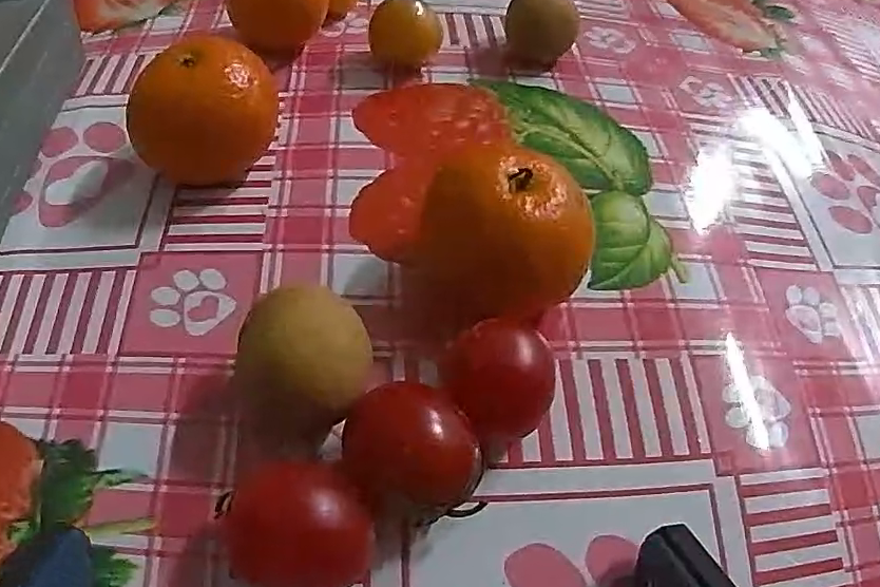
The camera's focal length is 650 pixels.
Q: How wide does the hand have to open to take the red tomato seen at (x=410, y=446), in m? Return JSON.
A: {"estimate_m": 0.023}
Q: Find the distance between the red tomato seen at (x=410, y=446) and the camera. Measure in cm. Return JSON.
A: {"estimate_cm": 10.5}
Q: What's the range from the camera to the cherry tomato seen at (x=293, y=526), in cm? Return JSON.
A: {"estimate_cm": 9.8}
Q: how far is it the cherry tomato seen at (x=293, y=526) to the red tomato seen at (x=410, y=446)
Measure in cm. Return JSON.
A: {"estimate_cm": 2.3}
